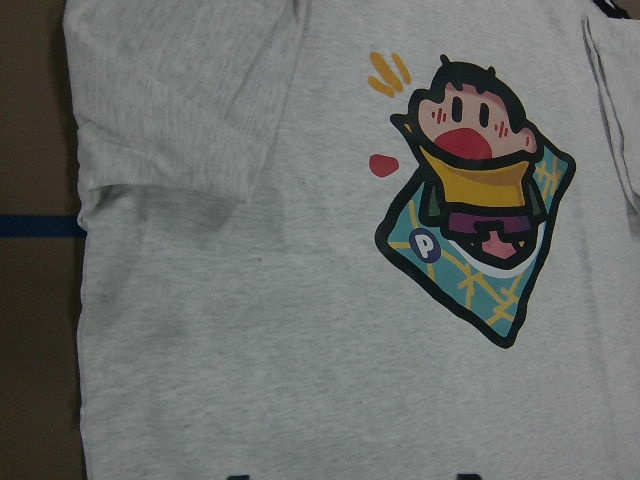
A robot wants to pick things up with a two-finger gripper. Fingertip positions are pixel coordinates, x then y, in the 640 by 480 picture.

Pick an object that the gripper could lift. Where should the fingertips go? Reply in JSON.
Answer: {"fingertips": [[191, 230], [223, 96]]}

